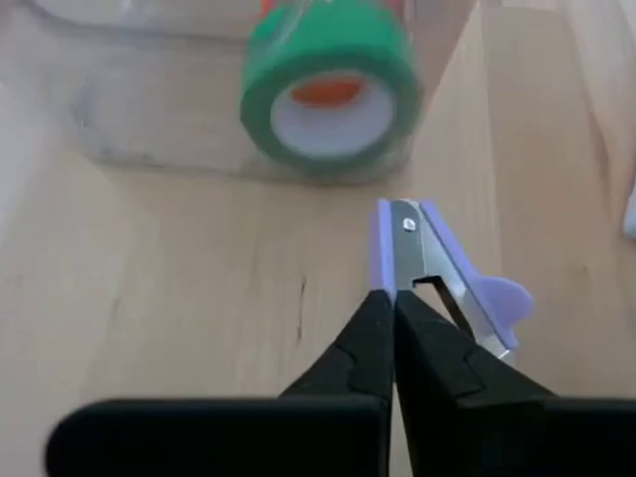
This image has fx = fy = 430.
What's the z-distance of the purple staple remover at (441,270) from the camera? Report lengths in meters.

0.120 m.

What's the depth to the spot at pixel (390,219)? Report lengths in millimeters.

126 mm.

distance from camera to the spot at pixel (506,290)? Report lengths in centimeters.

13.0 cm.

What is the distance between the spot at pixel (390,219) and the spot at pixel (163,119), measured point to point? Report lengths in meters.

0.119 m.

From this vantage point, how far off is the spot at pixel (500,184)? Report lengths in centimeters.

17.3 cm.

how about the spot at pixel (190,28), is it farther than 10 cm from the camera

Yes.

